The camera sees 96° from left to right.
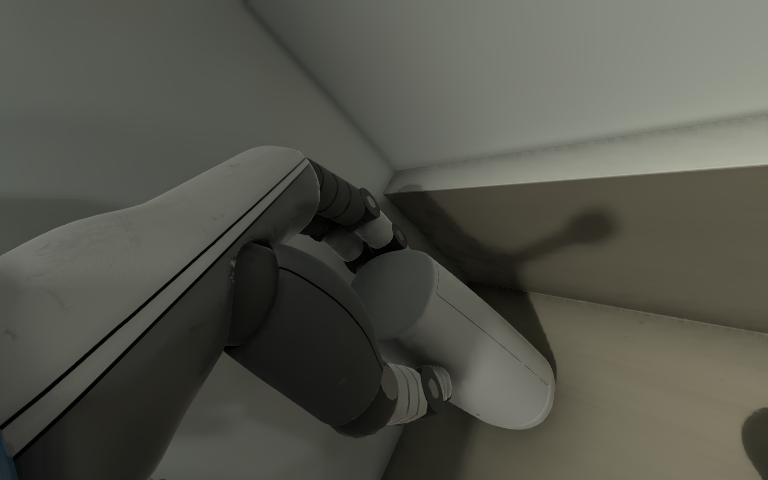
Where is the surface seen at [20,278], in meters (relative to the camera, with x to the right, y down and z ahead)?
(-0.067, 0.007, 0.063)

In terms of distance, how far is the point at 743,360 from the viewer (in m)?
0.248

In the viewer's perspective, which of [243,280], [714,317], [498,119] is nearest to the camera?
[243,280]

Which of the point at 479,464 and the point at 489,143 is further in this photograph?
the point at 479,464

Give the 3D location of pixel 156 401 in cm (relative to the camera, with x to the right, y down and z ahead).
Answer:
(-4.7, 3.4, 7.2)

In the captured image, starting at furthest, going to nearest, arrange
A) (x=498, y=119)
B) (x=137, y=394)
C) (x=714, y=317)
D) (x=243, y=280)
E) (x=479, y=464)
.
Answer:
(x=479, y=464) → (x=714, y=317) → (x=498, y=119) → (x=243, y=280) → (x=137, y=394)

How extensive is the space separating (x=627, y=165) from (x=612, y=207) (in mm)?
32

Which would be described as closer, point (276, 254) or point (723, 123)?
point (276, 254)

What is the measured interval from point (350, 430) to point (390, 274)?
0.339 feet

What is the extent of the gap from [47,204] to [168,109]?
89mm

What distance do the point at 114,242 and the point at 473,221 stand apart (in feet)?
0.901

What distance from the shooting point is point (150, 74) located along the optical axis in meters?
0.225

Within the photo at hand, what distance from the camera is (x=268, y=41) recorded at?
272 millimetres

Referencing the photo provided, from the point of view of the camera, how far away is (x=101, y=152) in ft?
0.694

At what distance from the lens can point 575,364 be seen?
1.035ft

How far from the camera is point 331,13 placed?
0.229 metres

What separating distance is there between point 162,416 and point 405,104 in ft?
0.823

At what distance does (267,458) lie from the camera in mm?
290

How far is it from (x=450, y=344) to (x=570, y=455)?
0.593 feet

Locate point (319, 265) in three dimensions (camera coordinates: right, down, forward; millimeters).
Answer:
(-21, 8, 113)

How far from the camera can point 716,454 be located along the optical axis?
0.758 feet

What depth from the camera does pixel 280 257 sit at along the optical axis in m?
0.105

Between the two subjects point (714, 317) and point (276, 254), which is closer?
point (276, 254)
